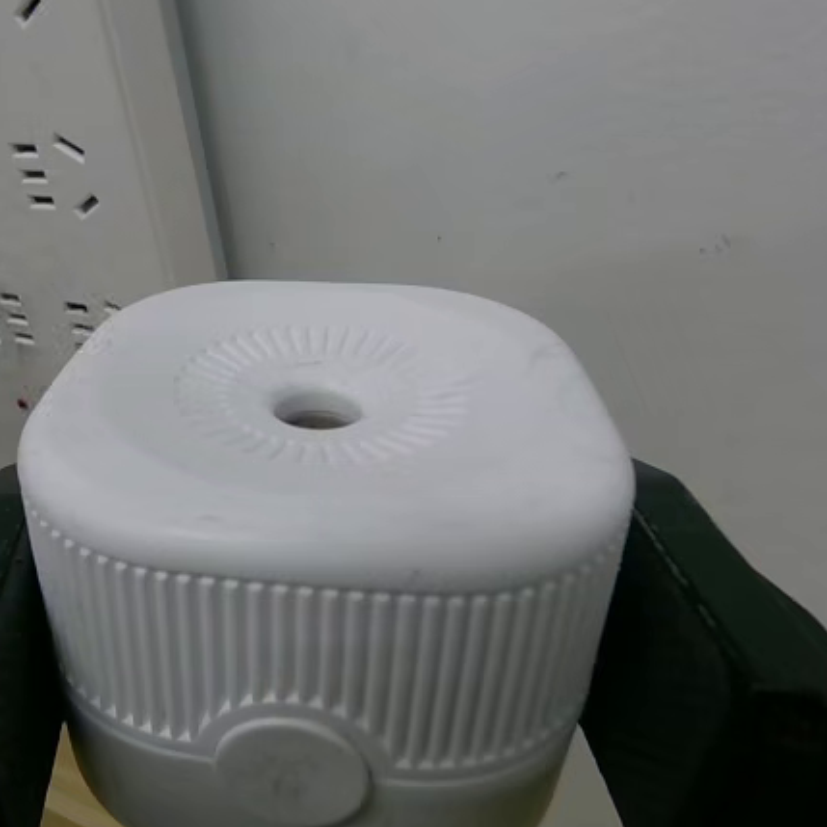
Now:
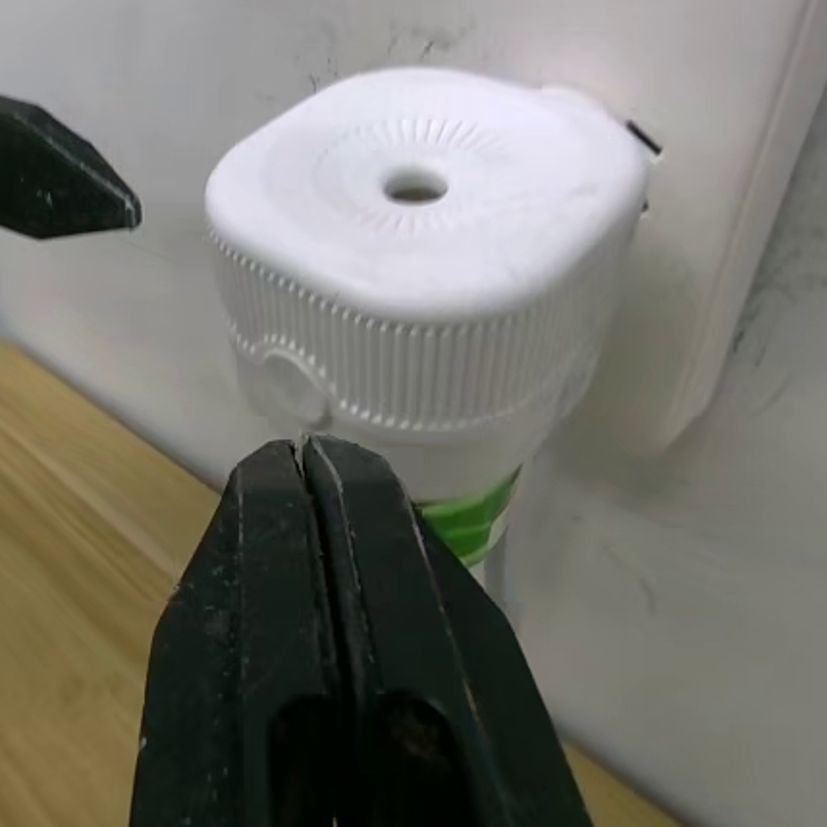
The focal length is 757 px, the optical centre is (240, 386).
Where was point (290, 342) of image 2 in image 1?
moved
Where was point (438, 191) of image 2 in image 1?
moved
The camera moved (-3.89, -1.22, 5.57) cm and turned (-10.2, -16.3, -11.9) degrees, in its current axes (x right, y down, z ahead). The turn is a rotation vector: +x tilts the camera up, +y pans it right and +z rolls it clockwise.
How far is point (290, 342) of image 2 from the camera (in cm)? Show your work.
Same point in image 1: it moved, so can't triangulate
Depth ~ 11.1 cm
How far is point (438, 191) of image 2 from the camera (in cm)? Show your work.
Same point in image 1: it moved, so can't triangulate
Depth ~ 11.4 cm
